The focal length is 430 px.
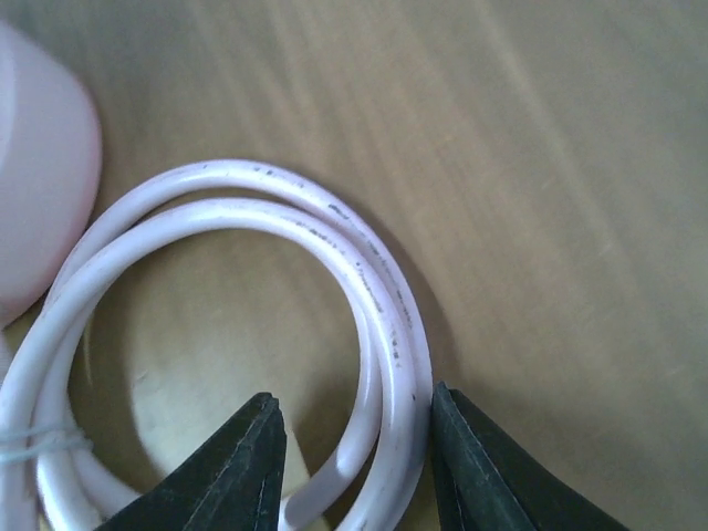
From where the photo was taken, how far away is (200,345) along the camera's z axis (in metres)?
0.111

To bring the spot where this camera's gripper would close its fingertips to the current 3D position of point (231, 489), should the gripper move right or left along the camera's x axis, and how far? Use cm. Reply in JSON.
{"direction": "left", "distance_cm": 1.9}

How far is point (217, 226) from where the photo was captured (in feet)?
0.354

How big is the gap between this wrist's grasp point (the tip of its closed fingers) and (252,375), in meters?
0.029

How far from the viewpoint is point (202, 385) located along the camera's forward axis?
10.9cm

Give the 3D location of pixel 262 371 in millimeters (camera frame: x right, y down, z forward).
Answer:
(-23, 26, 107)

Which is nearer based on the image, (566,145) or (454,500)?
(454,500)

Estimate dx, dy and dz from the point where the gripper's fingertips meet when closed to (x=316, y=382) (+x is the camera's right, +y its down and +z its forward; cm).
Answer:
(-1.0, -0.5, 0.9)

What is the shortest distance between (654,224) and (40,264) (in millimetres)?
150

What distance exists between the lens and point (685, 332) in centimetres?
9.2

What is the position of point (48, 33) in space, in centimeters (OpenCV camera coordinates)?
(-10.3, -7.8, 14.3)

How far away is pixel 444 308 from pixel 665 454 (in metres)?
0.054

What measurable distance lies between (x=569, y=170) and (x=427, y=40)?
0.171 ft

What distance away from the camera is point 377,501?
0.085 m

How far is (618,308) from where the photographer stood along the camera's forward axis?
3.77 inches

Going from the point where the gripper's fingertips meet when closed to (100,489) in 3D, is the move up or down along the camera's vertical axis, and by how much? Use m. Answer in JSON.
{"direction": "down", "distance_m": 0.020}

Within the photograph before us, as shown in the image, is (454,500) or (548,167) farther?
(548,167)

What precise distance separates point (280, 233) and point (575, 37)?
9.1 cm

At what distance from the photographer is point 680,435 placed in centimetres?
8.9

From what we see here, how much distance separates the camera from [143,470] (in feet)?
0.352

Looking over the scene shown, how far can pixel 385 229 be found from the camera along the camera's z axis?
4.29 inches

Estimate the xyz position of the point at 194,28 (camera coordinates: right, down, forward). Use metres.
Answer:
(-0.050, -0.074, 0.133)

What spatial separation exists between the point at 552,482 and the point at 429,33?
11.1cm

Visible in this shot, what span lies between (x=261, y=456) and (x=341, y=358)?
0.104 feet
